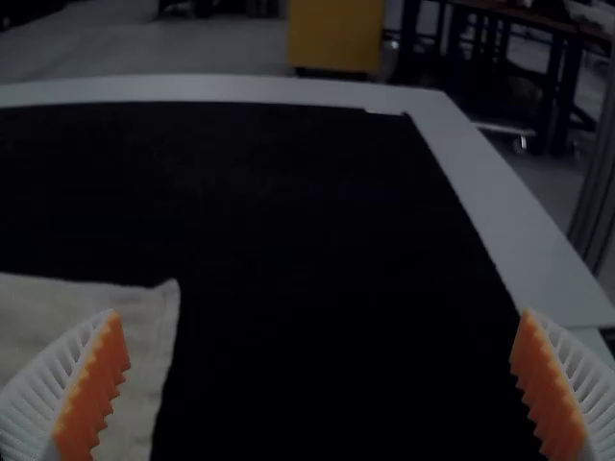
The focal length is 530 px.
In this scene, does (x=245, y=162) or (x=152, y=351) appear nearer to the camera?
(x=152, y=351)

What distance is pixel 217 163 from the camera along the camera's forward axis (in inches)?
25.51

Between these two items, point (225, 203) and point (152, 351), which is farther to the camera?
point (225, 203)

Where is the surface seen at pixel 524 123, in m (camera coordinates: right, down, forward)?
(1.171, -0.664, 2.688)

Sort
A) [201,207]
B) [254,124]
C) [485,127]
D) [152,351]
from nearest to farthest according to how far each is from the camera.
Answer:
[152,351] < [201,207] < [254,124] < [485,127]

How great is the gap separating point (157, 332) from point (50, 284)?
122 mm

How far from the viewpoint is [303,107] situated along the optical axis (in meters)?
0.877

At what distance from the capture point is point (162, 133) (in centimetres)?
73.1

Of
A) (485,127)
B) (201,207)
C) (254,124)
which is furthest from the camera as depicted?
(485,127)

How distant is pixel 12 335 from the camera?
34.0cm

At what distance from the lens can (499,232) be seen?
57.2cm

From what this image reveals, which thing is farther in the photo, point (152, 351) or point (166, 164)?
point (166, 164)

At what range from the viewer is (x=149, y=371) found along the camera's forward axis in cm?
33.7

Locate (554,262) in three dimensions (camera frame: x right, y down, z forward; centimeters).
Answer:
(26.3, 2.3, 52.7)

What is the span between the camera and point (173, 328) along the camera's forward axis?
37.4 cm

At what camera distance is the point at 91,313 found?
38.1cm

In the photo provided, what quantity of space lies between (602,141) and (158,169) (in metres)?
0.758

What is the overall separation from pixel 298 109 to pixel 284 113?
3.5cm

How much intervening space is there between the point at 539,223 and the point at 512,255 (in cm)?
10.9

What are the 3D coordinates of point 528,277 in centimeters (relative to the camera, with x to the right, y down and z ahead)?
(21.5, 3.6, 49.6)

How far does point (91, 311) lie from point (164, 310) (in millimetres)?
62

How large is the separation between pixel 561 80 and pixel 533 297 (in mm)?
2626

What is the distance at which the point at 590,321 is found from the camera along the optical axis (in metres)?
0.438
